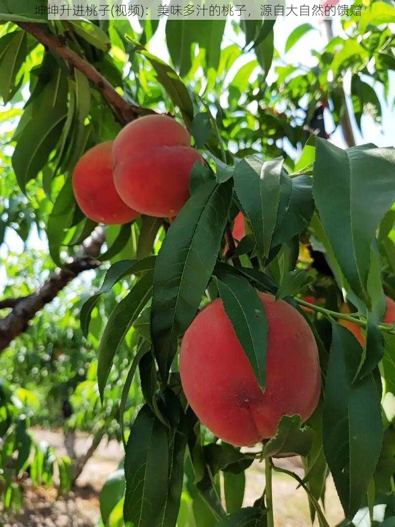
The depth of the green leaf at <186, 266> is 41.2 centimetres.
Of the brown branch at <88, 71> and the ripe peach at <236, 378>, the one in front from the camera's view is the ripe peach.
The real-world width of the green leaf at <186, 266> is close to 3.1 centimetres.
The real width of the ripe peach at <236, 378> is roughly 7.9 centimetres.
